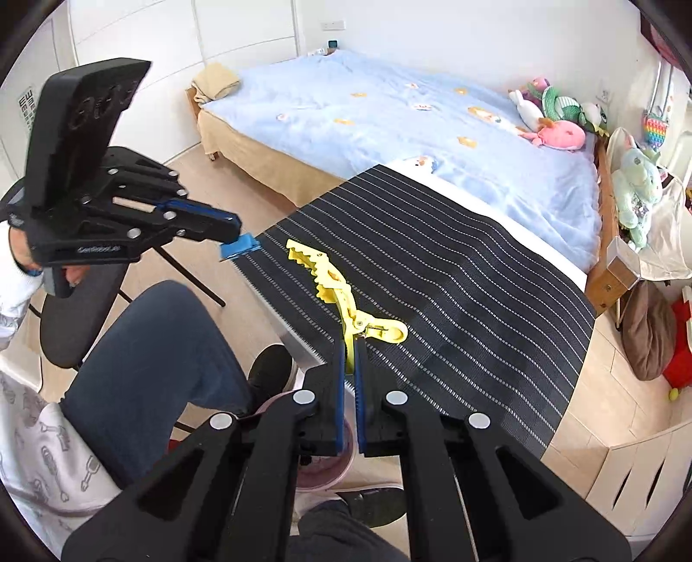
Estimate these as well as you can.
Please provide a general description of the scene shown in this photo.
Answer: The photo shows a bedroom seen from a gripper, with a yellow toothed clip at its jaws above a surface covered in dark, striped fabric. A seated person in dark trousers is on the left, near a second black gripper. In the background, a bed with light blue bedding and several plush toys stands against a white wall.
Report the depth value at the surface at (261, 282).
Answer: Around 30.0 cm
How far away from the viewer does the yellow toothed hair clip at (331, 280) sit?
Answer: Around 14.6 cm
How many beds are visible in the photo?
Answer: There is one bed visible in the photo.
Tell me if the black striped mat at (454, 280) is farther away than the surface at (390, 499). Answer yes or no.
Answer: No
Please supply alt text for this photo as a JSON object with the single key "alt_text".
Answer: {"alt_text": "A black gripper holding a yellow toothed clip over a dark striped cloth in a bedroom, with a light blue bed and plush toys behind."}
